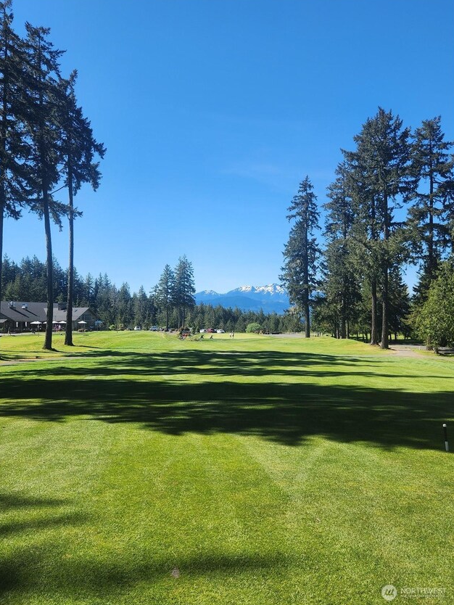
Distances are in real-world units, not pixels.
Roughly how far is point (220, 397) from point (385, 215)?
29625 mm

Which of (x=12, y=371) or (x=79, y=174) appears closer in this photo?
(x=12, y=371)

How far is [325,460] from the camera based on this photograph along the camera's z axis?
19.3ft

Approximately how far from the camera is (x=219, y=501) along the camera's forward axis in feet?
14.5

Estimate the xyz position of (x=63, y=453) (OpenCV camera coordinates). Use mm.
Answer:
(-2652, 2442, 5988)

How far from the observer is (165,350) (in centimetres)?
3083

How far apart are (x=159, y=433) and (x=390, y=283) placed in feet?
134

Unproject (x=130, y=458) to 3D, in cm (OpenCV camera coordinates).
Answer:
(-152, 244, 581)

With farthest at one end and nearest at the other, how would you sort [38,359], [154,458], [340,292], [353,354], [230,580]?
[340,292], [353,354], [38,359], [154,458], [230,580]

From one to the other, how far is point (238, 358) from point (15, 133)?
18.9m

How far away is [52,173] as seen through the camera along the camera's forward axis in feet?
87.2

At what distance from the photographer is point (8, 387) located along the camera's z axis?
12323mm

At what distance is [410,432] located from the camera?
24.5ft

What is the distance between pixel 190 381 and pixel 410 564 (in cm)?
1126

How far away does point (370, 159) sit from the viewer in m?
34.6

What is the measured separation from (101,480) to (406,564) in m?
3.67

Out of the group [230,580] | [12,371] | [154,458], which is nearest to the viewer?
[230,580]

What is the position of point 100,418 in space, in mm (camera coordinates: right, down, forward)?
(-2854, 2611, 8332)

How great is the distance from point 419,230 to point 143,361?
26.3m

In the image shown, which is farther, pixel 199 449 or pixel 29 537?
pixel 199 449

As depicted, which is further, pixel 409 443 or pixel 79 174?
pixel 79 174

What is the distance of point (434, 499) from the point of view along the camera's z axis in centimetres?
469

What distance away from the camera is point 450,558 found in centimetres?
350
